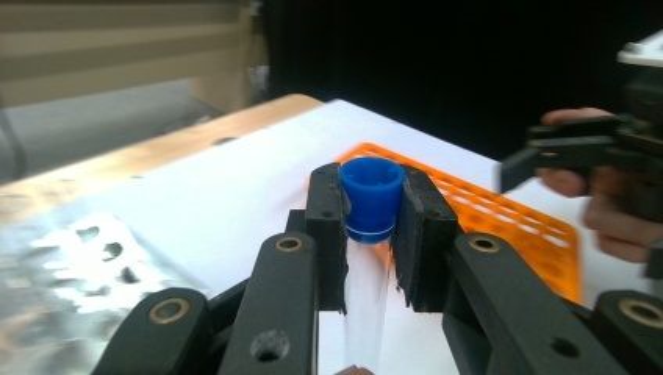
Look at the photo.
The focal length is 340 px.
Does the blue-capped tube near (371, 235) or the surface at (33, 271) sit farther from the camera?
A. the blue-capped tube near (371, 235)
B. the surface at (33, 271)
B

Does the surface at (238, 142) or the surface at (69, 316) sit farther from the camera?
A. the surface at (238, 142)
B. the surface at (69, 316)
A

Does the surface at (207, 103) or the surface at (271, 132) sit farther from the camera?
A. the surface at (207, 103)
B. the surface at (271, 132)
A

